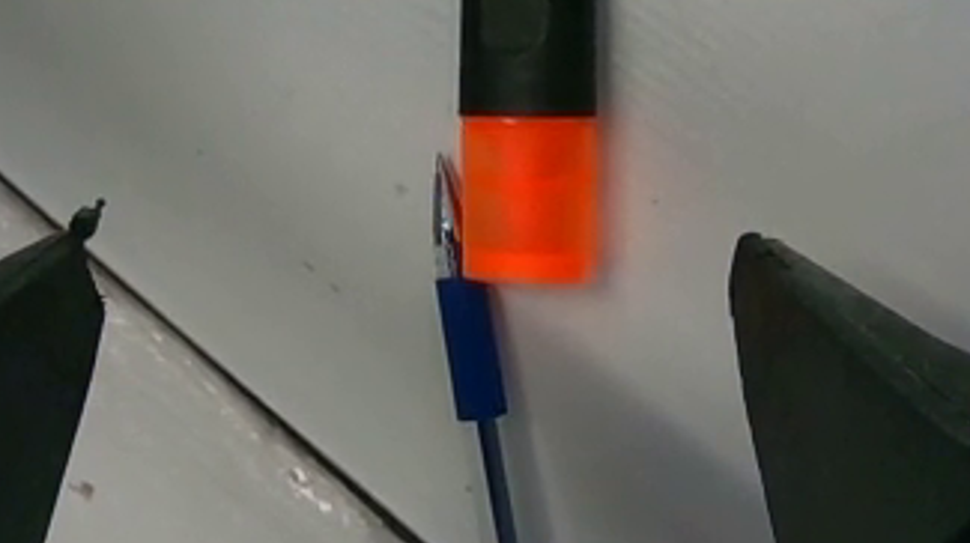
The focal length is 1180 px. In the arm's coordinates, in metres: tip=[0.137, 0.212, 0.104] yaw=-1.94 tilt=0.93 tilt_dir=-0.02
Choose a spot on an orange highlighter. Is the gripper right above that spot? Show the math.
Orange highlighter: pixel (526, 70)
Spot straight below the gripper: (617, 203)
Offset right in the picture: about -0.013 m
Offset up in the picture: about 0.026 m
Picture right, in the arm's axes = (cos(yaw), sin(yaw)) = (cos(-1.94), sin(-1.94)) = (-0.361, -0.933)
Picture up, in the arm's axes = (-sin(yaw), cos(yaw)) = (0.933, -0.361)
Move = offset right * picture right + offset up * picture up = -0.013 * (-0.361, -0.933) + 0.026 * (0.933, -0.361) = (0.029, 0.003) m
New position = tip + move = (0.137, 0.212) + (0.029, 0.003) = (0.166, 0.215) m
Length of the move = sqrt(0.029^2 + 0.003^2) = 0.029 m
Lined up (within 0.02 m)? 0.029 >= 0.02, so no
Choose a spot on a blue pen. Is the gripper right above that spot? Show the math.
Blue pen: pixel (473, 353)
Spot straight below the gripper: (617, 203)
Offset right in the picture: about -0.028 m
Offset up in the picture: about -0.030 m
Picture right, in the arm's axes = (cos(yaw), sin(yaw)) = (cos(-1.94), sin(-1.94)) = (-0.361, -0.933)
Picture up, in the arm's axes = (-sin(yaw), cos(yaw)) = (0.933, -0.361)
Move = offset right * picture right + offset up * picture up = -0.028 * (-0.361, -0.933) + (-0.030) * (0.933, -0.361) = (-0.018, 0.037) m
New position = tip + move = (0.137, 0.212) + (-0.018, 0.037) = (0.119, 0.249) m
Length of the move = sqrt((-0.018)^2 + 0.037^2) = 0.041 m
Lined up (within 0.02 m)? 0.041 >= 0.02, so no
